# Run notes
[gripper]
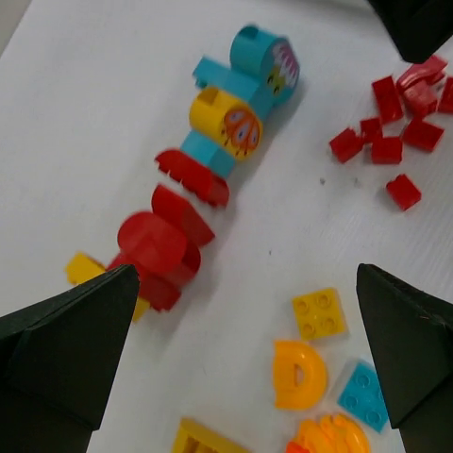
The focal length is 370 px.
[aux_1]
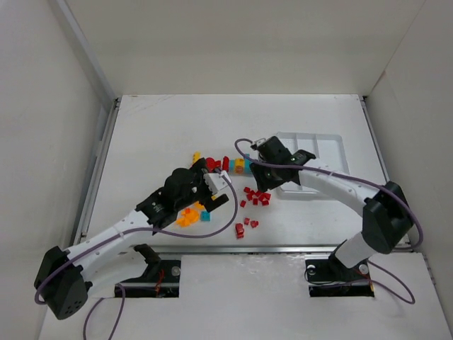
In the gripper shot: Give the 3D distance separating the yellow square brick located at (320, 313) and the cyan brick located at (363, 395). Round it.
6 cm.

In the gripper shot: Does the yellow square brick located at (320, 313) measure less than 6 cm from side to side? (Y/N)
Y.

